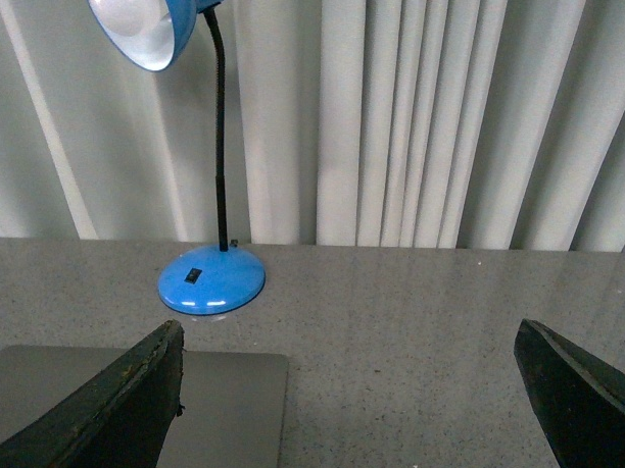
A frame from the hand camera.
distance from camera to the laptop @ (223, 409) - 36 centimeters
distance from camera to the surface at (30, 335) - 45 centimeters
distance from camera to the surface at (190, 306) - 48 centimeters
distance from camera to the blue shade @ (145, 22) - 36 centimeters
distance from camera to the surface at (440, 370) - 41 centimeters
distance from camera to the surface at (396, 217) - 60 centimeters
